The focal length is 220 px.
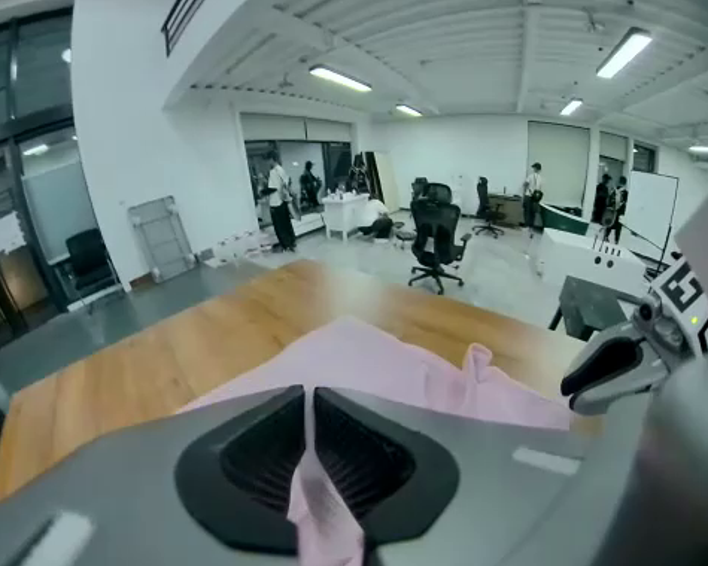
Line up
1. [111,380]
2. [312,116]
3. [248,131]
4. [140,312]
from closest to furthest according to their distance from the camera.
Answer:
[111,380] < [140,312] < [248,131] < [312,116]

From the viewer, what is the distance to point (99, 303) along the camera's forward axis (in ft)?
5.902

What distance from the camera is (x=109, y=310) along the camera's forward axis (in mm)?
1699

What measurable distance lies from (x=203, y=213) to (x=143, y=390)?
11.003 feet

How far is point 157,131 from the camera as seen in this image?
188.5 cm

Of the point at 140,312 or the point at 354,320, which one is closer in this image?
the point at 354,320

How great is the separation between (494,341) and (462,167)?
6.211m

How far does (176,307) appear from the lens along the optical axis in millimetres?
1889

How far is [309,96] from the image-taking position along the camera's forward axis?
3583 millimetres

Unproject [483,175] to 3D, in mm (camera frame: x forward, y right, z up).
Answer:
(5075, 3280, 2591)

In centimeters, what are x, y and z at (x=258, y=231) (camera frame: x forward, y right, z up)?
(363.1, -164.3, 91.3)

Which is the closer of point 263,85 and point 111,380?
point 111,380

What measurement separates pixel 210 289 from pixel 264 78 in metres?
3.165

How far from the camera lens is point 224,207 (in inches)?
120.04

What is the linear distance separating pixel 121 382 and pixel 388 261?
3337 millimetres

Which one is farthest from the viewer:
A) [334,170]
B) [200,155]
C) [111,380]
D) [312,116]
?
[334,170]

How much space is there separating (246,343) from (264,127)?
4415mm

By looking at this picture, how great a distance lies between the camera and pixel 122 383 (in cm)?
26.7

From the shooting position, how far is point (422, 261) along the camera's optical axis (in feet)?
8.269

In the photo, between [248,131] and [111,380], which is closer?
[111,380]

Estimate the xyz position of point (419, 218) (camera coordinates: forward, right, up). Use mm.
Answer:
(2335, 698, 670)

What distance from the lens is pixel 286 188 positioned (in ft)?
11.273

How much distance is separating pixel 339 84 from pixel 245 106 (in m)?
1.653
